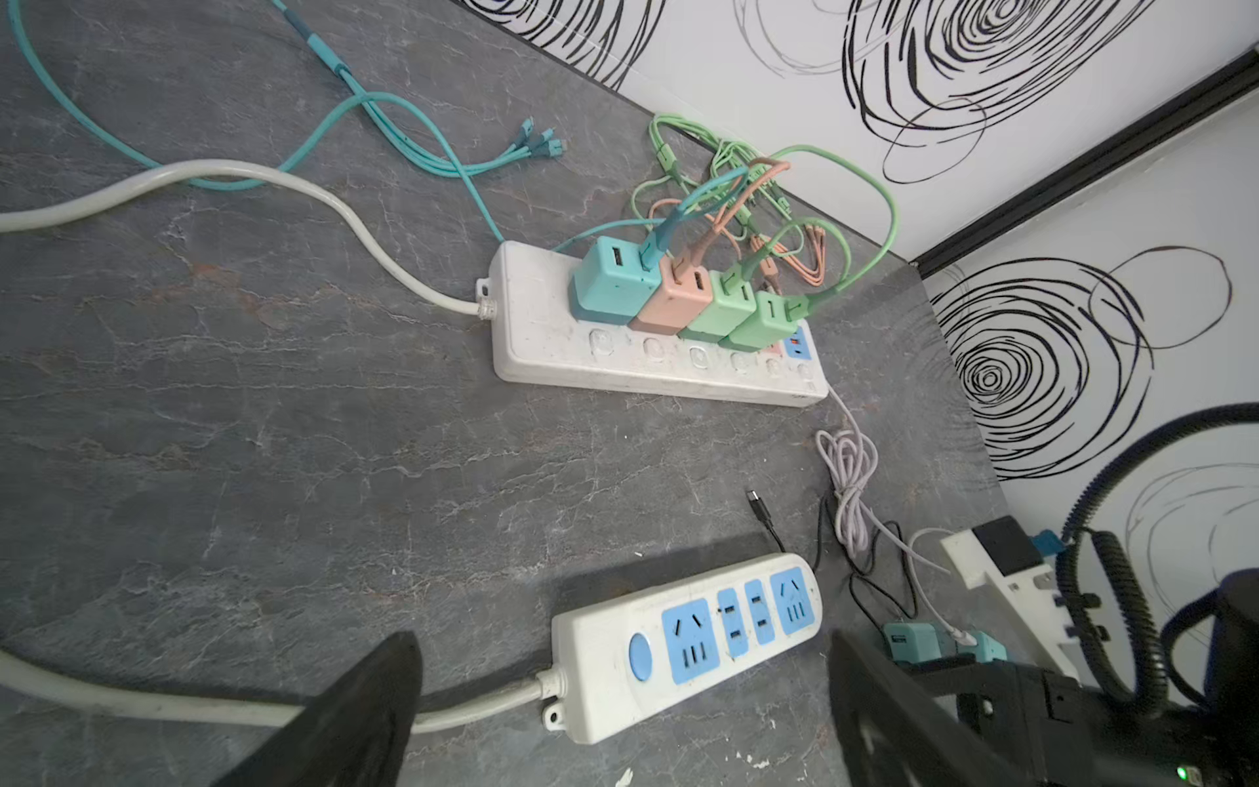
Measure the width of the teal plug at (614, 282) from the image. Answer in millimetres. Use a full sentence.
The true width of the teal plug at (614, 282) is 43 millimetres.

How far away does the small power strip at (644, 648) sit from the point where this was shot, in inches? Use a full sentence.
The depth of the small power strip at (644, 648) is 8.9 inches.

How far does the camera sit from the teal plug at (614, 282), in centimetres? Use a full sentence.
The range from the camera to the teal plug at (614, 282) is 24.6 centimetres.

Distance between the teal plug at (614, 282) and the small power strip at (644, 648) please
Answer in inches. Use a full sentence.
Between the teal plug at (614, 282) and the small power strip at (644, 648), the distance is 7.2 inches.

